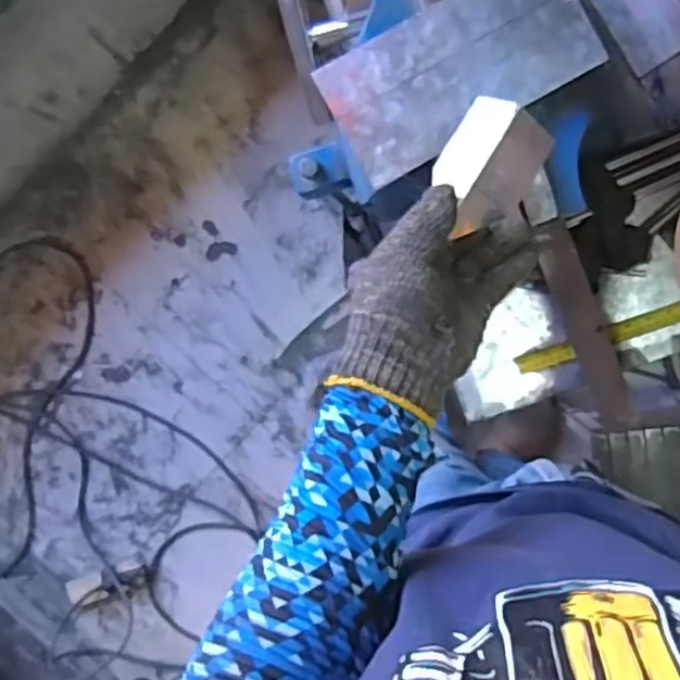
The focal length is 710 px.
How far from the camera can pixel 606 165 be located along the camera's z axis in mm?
710

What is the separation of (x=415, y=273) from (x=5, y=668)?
1307 mm

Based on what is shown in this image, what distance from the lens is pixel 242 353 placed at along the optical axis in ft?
4.481

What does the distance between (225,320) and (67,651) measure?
0.645 m

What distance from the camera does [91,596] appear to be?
1.412 m

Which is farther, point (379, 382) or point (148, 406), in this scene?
point (148, 406)

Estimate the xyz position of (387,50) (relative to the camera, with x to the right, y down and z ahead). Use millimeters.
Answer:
(39, -221, 532)

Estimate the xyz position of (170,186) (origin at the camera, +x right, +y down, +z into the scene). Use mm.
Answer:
(-292, -282, 1348)

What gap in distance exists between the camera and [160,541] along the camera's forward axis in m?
1.397

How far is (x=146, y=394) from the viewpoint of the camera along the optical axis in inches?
54.61

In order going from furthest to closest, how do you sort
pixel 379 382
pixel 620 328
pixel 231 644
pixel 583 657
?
pixel 620 328 → pixel 379 382 → pixel 231 644 → pixel 583 657

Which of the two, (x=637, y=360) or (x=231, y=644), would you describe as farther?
(x=637, y=360)

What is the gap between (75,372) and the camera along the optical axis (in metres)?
1.402

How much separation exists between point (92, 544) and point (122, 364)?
1.090ft

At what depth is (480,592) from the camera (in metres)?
0.382

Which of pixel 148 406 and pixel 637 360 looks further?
pixel 148 406

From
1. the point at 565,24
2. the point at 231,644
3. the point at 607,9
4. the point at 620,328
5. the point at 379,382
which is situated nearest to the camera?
the point at 231,644

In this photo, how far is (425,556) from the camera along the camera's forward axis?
1.422 ft

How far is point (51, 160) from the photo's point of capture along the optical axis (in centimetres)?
134.9

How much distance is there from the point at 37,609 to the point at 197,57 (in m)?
1.041

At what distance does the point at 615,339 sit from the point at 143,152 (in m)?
0.942

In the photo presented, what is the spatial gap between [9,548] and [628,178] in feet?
4.130

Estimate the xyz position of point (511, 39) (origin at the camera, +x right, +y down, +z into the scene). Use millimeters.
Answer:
(132, -229, 515)
